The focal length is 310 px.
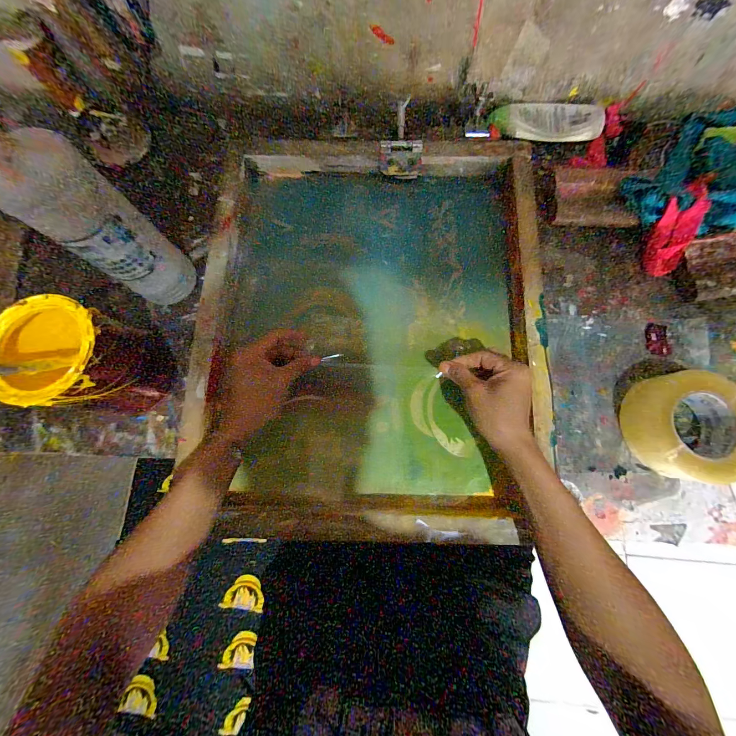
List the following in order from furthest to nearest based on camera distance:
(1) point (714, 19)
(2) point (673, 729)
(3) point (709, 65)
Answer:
1. (3) point (709, 65)
2. (1) point (714, 19)
3. (2) point (673, 729)

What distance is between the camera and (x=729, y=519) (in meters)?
0.373

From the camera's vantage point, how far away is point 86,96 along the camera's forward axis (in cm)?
46.9

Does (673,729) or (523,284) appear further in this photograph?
(523,284)

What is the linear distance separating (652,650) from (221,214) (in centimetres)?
65.8

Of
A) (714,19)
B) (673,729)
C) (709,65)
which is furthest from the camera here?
(709,65)

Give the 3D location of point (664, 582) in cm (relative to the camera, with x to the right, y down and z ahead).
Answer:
(103.5, 74.7, 108.0)

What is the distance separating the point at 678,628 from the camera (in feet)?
3.428

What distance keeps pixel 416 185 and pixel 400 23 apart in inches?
7.81

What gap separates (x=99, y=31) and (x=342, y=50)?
1.093 feet

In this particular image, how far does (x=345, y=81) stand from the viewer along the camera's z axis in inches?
19.12

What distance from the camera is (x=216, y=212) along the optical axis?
0.448 m

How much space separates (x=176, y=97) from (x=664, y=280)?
79.6 cm

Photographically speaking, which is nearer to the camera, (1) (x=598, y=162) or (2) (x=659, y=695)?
(2) (x=659, y=695)

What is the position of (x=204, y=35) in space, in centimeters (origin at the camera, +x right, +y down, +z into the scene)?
(-23.9, -48.7, 45.3)

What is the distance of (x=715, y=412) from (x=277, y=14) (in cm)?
76.8

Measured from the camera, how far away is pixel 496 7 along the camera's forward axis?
40.0cm

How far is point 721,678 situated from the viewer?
99.1 centimetres

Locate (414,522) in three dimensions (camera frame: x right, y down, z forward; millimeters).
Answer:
(54, 179, 358)

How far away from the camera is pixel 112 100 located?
1.563 ft

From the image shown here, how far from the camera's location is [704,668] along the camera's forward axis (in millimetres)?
1021

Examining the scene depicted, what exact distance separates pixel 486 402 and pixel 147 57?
68.6 cm

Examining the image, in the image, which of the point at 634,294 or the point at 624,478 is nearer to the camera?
the point at 624,478
